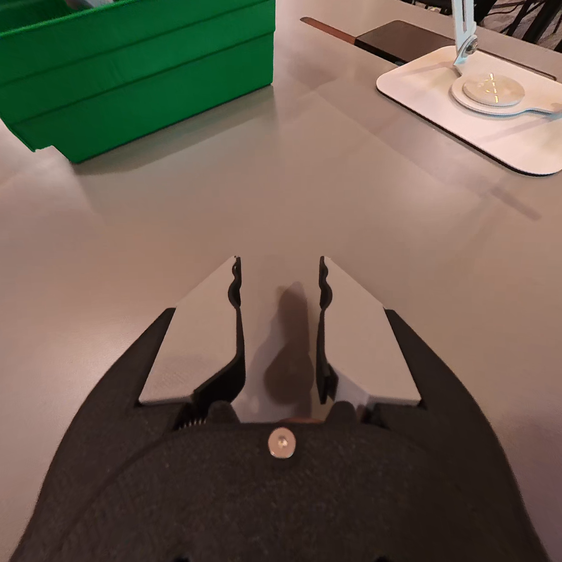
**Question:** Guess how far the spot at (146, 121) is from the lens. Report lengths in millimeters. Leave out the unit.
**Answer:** 267

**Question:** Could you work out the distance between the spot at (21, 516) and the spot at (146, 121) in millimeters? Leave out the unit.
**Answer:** 339

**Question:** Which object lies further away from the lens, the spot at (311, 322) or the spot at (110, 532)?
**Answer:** spot at (311, 322)

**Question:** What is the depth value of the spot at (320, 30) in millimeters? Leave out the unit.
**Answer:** 385

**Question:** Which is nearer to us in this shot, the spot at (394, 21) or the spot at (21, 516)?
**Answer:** spot at (21, 516)

